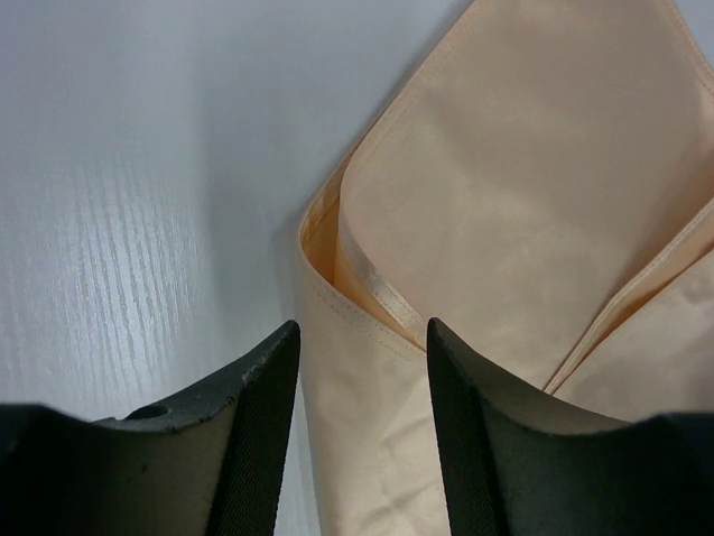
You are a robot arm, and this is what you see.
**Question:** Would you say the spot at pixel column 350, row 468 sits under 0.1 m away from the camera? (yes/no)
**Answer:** No.

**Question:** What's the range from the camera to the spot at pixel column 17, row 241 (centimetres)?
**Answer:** 14.4 cm.

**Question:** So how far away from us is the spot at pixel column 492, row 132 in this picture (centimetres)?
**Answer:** 18.5 cm.

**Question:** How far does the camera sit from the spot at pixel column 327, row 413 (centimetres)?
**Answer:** 18.5 cm.

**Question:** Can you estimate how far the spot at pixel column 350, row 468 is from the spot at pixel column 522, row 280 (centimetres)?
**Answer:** 11.8 cm.

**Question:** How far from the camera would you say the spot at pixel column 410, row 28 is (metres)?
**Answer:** 0.167 m.

